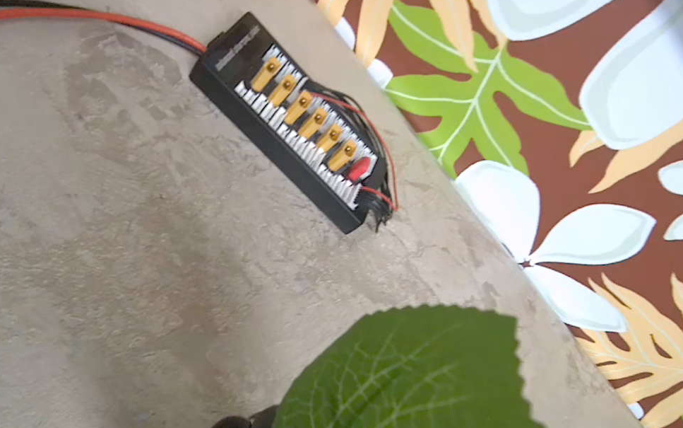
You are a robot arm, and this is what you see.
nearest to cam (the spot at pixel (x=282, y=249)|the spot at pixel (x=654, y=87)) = spot at pixel (x=282, y=249)
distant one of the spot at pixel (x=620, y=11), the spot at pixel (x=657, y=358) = spot at pixel (x=657, y=358)
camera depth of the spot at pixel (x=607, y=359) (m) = 0.535
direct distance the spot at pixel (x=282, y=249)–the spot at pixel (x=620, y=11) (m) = 0.296
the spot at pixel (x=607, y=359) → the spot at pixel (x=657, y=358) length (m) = 0.044
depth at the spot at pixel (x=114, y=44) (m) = 0.268
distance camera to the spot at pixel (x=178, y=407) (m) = 0.206
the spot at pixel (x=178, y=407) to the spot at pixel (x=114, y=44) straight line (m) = 0.189
